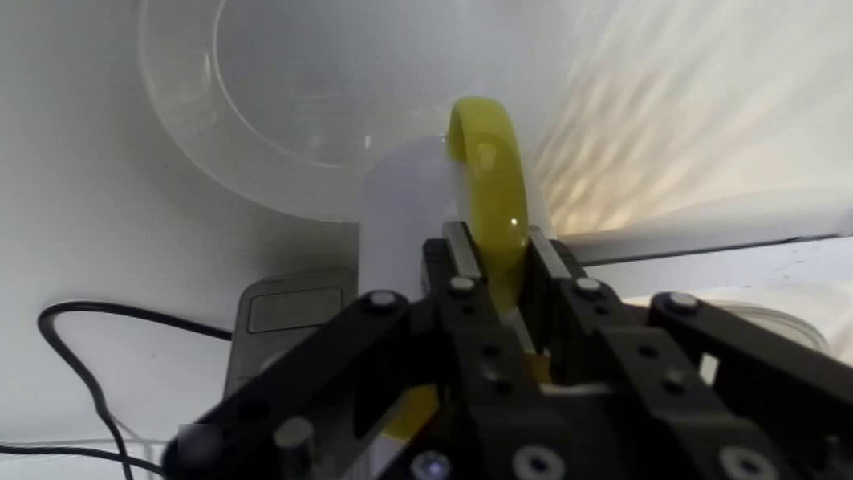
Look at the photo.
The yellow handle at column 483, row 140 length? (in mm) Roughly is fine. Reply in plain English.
63 mm, roughly.

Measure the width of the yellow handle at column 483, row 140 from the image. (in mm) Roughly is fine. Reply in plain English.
I'd put it at 15 mm.

